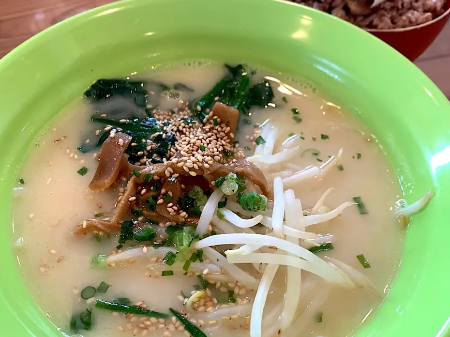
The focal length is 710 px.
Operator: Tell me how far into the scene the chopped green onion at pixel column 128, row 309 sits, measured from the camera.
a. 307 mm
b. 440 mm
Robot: a.
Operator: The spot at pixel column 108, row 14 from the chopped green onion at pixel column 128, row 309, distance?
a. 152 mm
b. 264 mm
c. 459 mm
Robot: a.
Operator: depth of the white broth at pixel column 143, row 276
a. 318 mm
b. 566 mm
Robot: a.
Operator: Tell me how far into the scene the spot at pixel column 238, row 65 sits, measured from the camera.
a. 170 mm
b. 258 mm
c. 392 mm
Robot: c.
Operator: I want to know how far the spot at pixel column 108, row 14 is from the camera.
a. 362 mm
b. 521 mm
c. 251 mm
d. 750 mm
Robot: a.
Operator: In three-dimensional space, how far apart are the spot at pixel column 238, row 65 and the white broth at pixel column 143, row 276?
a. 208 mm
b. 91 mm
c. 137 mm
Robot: c.
